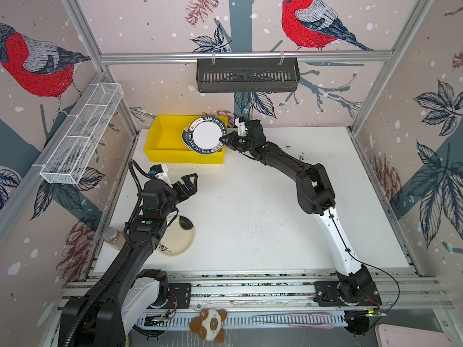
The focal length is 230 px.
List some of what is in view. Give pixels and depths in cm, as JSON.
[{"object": "black hanging basket", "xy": [214, 75], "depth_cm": 97.2}, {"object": "white wire mesh basket", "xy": [67, 163], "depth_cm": 71.7}]
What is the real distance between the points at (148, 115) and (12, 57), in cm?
63.7
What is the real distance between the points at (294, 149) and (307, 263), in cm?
54.5
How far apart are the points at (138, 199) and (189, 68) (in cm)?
65.0
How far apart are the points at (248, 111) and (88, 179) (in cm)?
79.5
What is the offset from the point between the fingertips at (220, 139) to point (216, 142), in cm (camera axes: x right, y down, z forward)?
-1.6, 1.7, 0.3
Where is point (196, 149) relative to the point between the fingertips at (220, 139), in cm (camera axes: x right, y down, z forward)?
-10.4, 4.7, -0.9
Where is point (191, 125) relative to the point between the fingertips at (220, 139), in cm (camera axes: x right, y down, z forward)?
-13.1, -6.3, 2.1
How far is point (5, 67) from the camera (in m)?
0.592
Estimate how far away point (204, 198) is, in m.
0.976
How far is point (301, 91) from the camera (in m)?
1.120
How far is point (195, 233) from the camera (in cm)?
87.4
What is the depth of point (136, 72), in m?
1.034
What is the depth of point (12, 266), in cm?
59.1
